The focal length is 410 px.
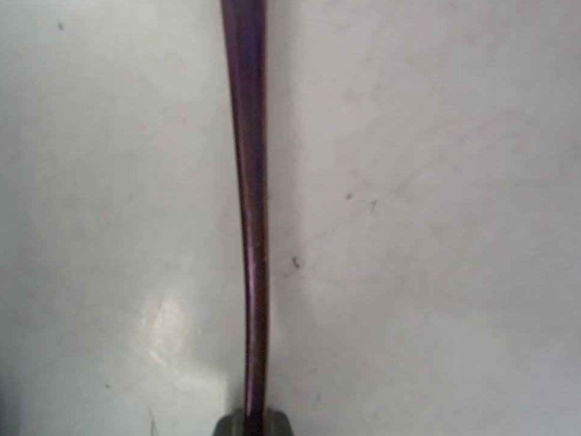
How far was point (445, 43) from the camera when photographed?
0.227ft

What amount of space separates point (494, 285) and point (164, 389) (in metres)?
0.08

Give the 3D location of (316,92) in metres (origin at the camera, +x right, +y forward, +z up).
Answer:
(0.004, 0.072, 0.021)

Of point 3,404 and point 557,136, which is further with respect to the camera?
point 3,404

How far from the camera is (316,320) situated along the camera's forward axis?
8.9 centimetres

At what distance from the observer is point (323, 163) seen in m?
0.08

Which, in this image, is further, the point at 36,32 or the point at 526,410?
the point at 526,410

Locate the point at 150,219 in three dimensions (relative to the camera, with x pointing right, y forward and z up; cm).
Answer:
(-2.9, 8.1, 0.0)

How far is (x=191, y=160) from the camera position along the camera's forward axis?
7.6 centimetres

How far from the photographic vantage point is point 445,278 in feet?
0.28

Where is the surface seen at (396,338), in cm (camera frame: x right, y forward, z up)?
(2.2, 8.9, -2.4)

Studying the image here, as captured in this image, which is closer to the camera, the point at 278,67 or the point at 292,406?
the point at 278,67

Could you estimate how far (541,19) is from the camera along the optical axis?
0.07 m

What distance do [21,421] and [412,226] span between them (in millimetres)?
107

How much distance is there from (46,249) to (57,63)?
37 mm

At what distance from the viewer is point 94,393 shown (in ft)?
0.32

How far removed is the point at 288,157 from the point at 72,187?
0.143 feet

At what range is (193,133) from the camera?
0.244 ft

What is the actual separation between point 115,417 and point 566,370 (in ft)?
0.34

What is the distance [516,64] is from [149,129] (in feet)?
0.21

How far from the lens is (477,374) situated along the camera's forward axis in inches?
3.60
